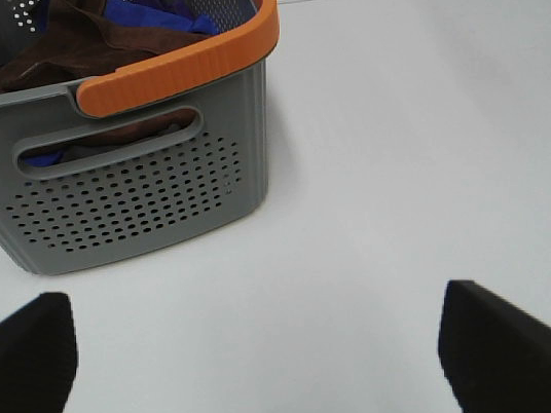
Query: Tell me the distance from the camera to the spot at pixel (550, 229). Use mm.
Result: The spot at pixel (550, 229) sits about 441 millimeters away.
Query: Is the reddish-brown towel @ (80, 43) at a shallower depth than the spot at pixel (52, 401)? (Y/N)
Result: N.
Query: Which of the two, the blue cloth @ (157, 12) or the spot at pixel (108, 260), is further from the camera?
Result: It's the blue cloth @ (157, 12).
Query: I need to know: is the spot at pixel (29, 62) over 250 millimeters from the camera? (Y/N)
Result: Y.
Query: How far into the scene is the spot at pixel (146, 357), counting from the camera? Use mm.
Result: Depth: 381 millimeters.
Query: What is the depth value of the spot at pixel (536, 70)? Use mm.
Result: 578 millimeters from the camera.
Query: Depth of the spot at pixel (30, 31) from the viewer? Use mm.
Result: Maybe 593 millimeters.
